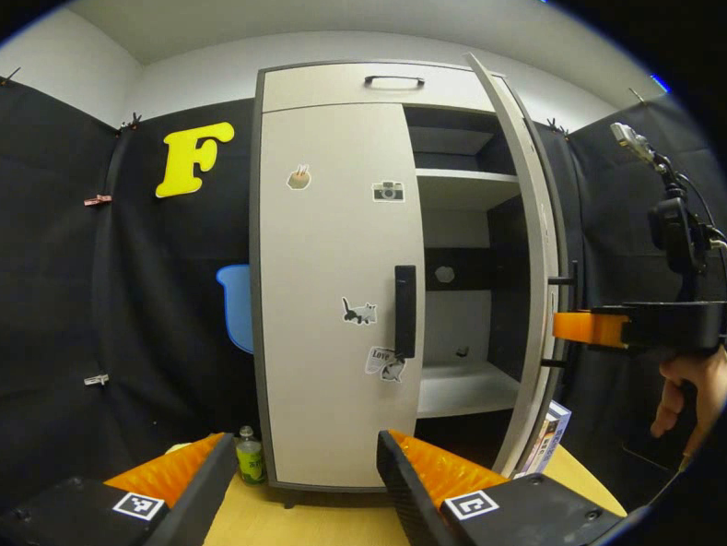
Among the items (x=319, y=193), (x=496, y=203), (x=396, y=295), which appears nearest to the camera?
(x=396, y=295)

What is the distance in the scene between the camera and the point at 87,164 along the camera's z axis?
2.136 feet

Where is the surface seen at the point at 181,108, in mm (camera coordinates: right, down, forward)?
(-677, -797, 855)

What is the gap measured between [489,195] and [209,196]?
80.4 cm

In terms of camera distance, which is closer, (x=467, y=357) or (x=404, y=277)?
(x=404, y=277)

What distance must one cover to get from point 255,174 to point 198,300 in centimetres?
56.8

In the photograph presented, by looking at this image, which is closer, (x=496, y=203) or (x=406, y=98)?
(x=406, y=98)

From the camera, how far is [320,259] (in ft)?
1.47

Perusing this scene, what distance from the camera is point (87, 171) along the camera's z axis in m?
0.66

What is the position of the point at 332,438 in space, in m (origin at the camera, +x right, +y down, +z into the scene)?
(-0.043, 0.332, 0.447)

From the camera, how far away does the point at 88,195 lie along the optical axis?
0.68 meters

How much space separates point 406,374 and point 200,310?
2.255ft

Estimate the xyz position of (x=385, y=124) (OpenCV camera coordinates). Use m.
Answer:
(0.052, -0.294, 0.461)

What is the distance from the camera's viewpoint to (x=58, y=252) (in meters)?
0.55

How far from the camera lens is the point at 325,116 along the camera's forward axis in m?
0.46

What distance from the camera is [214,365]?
31.92 inches

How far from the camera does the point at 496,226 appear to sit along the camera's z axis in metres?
0.70

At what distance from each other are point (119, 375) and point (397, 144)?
1.18 metres

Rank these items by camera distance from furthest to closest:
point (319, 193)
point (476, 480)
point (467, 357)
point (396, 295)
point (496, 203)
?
1. point (467, 357)
2. point (496, 203)
3. point (319, 193)
4. point (396, 295)
5. point (476, 480)

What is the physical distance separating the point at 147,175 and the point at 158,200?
0.14 m

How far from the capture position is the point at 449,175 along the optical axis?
0.50 m

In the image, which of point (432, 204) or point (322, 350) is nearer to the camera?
point (322, 350)

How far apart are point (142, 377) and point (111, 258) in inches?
19.98
